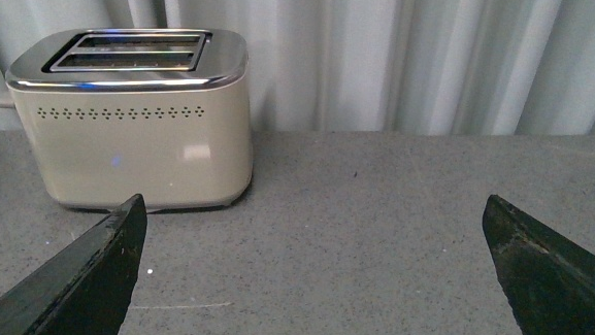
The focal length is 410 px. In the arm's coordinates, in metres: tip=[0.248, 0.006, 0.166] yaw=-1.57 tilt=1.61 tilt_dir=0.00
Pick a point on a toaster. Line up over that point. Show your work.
Toaster: at (139, 120)
Going straight down, the gripper lands: below the picture
Gap right in the picture ≈ -0.147 m
Gap up in the picture ≈ 0.287 m
Picture right, in the arm's axes = (cos(yaw), sin(yaw)) = (cos(-1.57), sin(-1.57)) = (0.001, -1.000)
Picture up, in the arm's axes = (-sin(yaw), cos(yaw)) = (1.000, 0.001)
Move = gap right × picture right + gap up × picture up = -0.147 × (0.001, -1.000) + 0.287 × (1.000, 0.001) = (0.287, 0.147) m
Goal = tip + move = (0.248, 0.006) + (0.287, 0.147) = (0.535, 0.153) m
Distance to move = √(0.287² + 0.147²) = 0.322 m
Lined up to begin with (within 0.02 m)? 0.322 ≥ 0.02, so no
